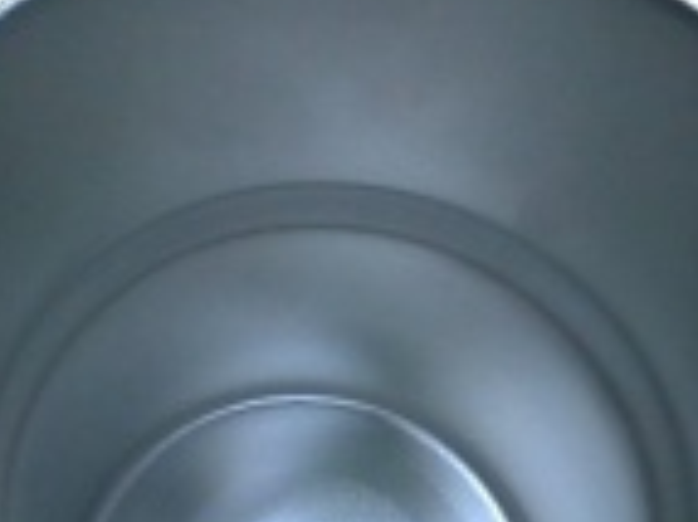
Q1. Looking at this photo, what's the depth of the surface at <70, 80>, in cm?
A1. 8.9 cm

Q2. Can you tell how far the surface at <75, 17> is from the camera, in cm?
A2. 8.6 cm

Q3. How far does the camera sit from the surface at <270, 60>, in cm?
A3. 9.9 cm

